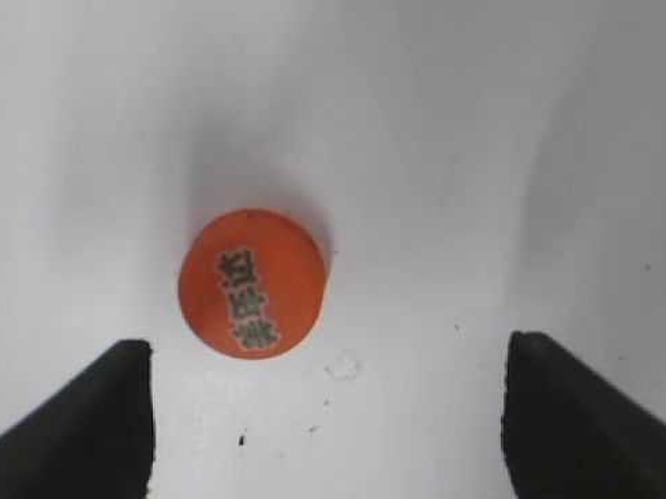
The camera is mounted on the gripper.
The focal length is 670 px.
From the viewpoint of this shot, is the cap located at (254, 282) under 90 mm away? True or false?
False
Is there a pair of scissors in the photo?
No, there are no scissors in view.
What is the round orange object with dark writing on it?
It looks like a bottle cap with Chinese characters printed on top.
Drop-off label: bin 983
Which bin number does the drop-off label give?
Bin 983
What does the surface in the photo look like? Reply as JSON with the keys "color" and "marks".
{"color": "white or light grey", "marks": "small dark specks"}
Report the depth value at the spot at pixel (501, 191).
130 mm
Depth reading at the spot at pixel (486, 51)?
120 mm
